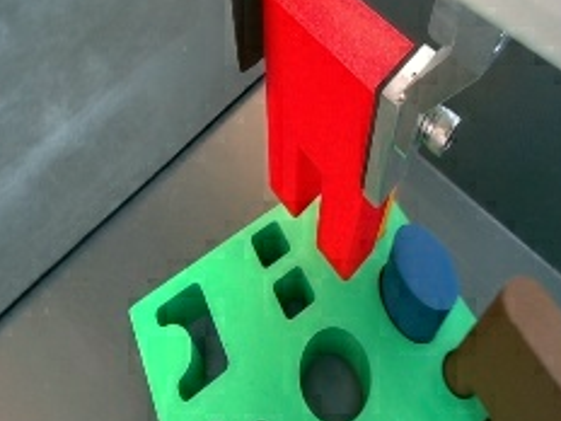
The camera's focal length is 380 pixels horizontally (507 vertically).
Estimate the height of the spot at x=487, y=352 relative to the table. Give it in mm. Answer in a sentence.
Its height is 113 millimeters.

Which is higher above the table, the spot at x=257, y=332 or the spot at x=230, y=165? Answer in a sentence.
It's the spot at x=257, y=332.

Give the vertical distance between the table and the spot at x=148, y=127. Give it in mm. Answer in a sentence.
It's 30 millimeters up.

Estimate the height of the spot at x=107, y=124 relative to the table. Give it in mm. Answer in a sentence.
Its height is 46 millimeters.

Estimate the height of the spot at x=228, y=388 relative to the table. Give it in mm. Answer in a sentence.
Its height is 49 millimeters.

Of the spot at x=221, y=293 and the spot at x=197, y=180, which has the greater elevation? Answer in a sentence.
It's the spot at x=221, y=293.

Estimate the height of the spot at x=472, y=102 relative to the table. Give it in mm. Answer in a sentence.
It's 69 millimeters up.

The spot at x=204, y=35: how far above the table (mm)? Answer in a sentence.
It's 50 millimeters up.

